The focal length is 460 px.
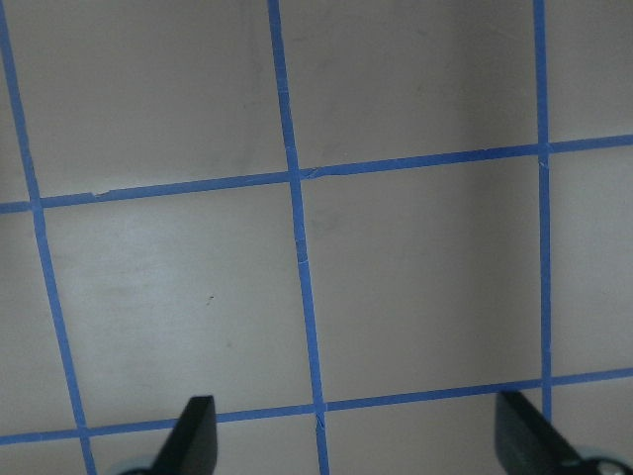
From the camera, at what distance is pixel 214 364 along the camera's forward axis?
1.527ft

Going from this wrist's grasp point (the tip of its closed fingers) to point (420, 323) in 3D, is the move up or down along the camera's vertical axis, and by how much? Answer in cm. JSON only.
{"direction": "down", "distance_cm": 2.8}

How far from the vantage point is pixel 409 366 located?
0.470 metres

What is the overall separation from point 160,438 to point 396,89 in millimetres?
422

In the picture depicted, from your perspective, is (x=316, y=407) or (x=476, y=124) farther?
(x=316, y=407)

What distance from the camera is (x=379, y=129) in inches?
16.90

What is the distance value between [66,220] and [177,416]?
22.5 cm

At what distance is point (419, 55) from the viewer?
0.419 meters

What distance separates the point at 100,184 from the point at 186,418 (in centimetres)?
36.2

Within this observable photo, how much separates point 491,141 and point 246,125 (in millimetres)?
229

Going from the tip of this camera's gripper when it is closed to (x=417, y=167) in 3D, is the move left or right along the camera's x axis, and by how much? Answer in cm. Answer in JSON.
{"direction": "right", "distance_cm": 8.2}

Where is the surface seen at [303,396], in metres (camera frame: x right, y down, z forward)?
(-0.016, 0.163, 0.474)

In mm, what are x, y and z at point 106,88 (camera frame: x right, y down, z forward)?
(-193, -135, 418)

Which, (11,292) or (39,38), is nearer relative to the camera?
(39,38)

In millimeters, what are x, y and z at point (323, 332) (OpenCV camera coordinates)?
(5, 95, 462)

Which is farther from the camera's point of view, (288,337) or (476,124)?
(288,337)

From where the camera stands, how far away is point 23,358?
1.510 feet

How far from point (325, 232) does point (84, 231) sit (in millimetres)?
231

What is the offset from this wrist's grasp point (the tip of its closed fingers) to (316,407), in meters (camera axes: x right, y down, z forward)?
(-0.013, 0.118, 0.316)

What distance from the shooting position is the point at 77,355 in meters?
0.461

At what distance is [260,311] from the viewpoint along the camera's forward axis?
0.457m

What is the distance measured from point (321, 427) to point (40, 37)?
0.460m

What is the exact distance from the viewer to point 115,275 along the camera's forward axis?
44.8 cm

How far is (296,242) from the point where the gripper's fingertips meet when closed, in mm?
293

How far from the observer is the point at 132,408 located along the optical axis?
0.472m
